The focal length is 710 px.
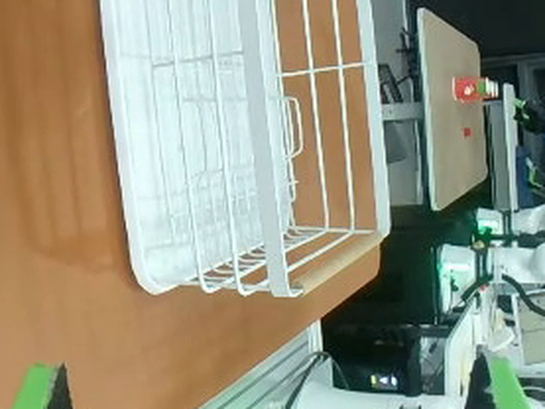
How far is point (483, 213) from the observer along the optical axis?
284.0 cm

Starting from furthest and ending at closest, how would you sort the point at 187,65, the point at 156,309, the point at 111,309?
the point at 187,65, the point at 156,309, the point at 111,309

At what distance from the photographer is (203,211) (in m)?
0.690

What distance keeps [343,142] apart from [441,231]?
47.02 inches

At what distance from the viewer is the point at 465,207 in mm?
2642

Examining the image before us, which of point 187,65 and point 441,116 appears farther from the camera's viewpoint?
point 441,116

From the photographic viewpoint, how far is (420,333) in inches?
85.98

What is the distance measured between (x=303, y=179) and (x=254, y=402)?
1.056 feet

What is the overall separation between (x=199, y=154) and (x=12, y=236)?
0.865ft

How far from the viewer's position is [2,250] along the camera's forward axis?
453 mm

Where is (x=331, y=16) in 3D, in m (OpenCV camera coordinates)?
(0.092, -0.290, 1.077)

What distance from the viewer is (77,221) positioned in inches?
20.64

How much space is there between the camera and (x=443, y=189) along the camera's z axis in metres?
2.113

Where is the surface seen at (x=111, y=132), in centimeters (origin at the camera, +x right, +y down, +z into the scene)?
(-13.1, -5.8, 56.8)

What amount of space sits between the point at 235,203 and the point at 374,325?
166.1 cm

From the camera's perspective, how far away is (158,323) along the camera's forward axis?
0.618m

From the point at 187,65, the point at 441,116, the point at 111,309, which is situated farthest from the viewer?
the point at 441,116

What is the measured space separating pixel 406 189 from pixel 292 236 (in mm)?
2112

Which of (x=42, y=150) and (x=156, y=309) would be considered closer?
(x=42, y=150)

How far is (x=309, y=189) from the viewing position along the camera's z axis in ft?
3.115

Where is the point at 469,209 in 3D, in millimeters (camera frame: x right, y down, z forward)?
(769, 22, 2720)

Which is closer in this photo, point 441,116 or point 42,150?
point 42,150

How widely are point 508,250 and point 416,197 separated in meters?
0.830
